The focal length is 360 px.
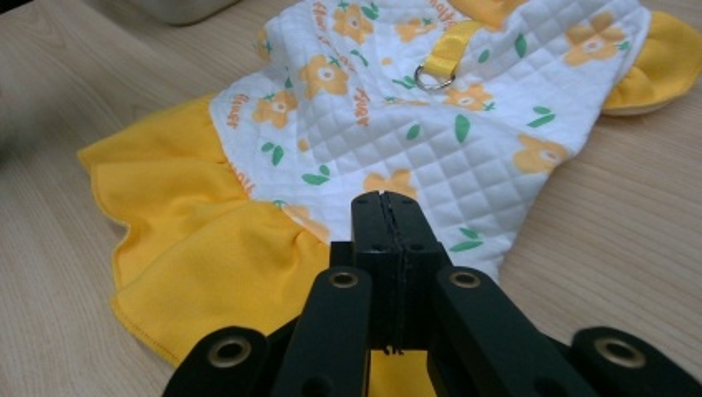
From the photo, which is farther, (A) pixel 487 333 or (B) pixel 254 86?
(B) pixel 254 86

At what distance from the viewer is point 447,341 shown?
0.224 ft

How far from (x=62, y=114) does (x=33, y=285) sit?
14.0cm

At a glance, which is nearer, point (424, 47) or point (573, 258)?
point (573, 258)

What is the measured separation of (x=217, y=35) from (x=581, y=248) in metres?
0.30

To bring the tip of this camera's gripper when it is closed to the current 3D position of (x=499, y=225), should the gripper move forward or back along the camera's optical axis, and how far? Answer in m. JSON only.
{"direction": "forward", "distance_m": 0.033}

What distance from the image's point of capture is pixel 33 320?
0.16 m

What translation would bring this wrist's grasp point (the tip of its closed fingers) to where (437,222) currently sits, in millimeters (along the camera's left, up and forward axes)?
(-28, -4, 40)

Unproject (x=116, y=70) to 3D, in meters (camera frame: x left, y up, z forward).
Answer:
(0.184, 0.101, 0.282)

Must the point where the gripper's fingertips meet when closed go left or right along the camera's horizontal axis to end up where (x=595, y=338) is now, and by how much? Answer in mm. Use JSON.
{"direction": "right", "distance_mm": 30}

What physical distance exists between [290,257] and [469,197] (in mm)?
78

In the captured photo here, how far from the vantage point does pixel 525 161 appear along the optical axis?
0.462ft

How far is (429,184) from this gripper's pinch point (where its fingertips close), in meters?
0.06

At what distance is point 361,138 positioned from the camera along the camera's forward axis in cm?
17.6

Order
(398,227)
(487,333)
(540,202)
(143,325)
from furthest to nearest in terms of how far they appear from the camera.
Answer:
(540,202)
(143,325)
(398,227)
(487,333)

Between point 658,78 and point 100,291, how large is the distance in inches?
11.74

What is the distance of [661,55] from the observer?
0.615 ft

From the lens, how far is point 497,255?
143 mm

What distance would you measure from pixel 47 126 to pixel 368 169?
0.761ft

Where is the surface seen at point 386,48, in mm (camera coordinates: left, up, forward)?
(-24, 98, 236)

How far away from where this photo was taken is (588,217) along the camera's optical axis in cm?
15.8

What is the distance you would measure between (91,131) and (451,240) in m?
0.24

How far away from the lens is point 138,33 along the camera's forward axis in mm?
316

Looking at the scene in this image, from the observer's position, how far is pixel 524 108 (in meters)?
0.19

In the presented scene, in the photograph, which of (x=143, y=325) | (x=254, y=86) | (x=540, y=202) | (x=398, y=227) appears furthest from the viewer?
(x=254, y=86)

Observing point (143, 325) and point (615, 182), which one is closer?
point (143, 325)

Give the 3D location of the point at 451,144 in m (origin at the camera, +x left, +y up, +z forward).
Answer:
(-0.044, 0.023, 0.157)
